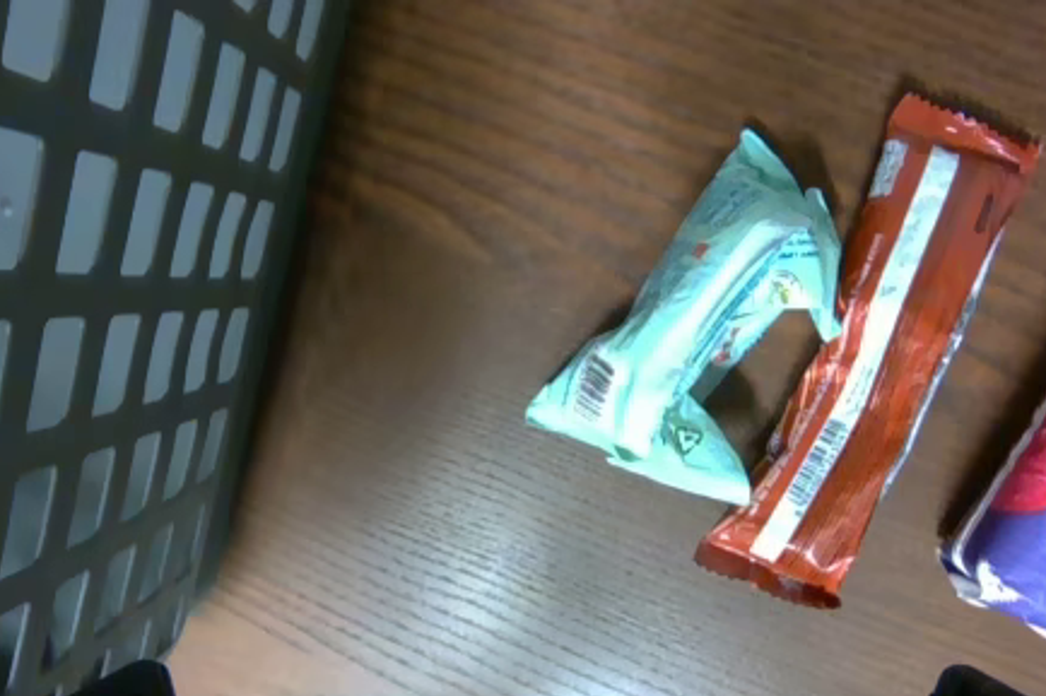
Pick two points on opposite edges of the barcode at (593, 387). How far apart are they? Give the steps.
Actual span ≈ 2.0 cm
Opposite edges: (586, 417), (600, 360)
Apparent span = √((600 - 586)² + (417 - 360)²) = 59 px
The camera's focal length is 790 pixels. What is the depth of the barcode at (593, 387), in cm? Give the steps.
Distance = focal length · actual span / apparent span = 790 · 2.0 / 59 = 26.8 cm
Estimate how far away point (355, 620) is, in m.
0.328
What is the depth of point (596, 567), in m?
0.308
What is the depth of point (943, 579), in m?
0.289
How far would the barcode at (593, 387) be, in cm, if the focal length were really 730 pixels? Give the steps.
Distance = focal length · actual span / apparent span = 730 · 2.0 / 59 = 24.7 cm
